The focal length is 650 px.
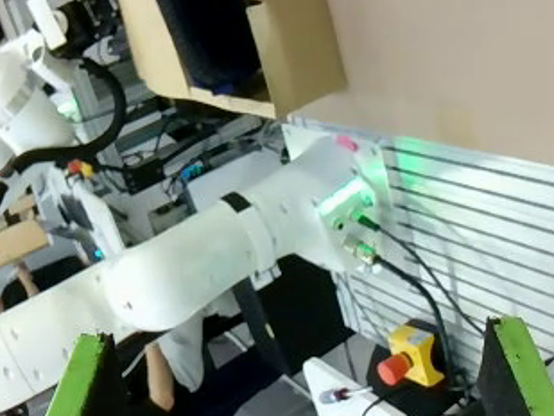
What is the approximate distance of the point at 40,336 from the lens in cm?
79.3

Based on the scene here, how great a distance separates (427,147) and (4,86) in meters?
0.602

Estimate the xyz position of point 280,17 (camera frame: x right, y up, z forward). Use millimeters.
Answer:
(3, 166, 553)

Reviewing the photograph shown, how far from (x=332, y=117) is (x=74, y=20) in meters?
0.440

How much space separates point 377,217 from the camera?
0.911 meters

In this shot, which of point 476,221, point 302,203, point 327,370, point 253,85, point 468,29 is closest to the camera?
point 468,29

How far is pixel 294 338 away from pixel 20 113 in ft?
5.299

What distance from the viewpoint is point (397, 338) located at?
0.949m

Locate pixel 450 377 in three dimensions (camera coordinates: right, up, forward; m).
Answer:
(0.260, -0.254, 0.936)

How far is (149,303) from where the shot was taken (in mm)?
776

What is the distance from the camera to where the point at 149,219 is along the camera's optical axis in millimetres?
2685

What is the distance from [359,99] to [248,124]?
6.708ft

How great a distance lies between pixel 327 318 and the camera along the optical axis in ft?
7.819

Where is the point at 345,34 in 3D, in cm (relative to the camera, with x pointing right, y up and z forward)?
(6.3, 15.8, 58.4)

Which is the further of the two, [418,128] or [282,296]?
[282,296]

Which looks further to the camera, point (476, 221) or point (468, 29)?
point (476, 221)

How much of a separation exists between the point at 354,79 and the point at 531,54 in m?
0.213

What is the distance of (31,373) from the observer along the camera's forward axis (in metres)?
0.794

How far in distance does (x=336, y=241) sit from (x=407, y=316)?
0.198 meters

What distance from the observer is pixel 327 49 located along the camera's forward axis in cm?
59.1

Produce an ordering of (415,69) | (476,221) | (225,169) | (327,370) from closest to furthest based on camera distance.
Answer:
1. (415,69)
2. (476,221)
3. (327,370)
4. (225,169)

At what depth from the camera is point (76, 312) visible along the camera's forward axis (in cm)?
80.4

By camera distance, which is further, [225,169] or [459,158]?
[225,169]
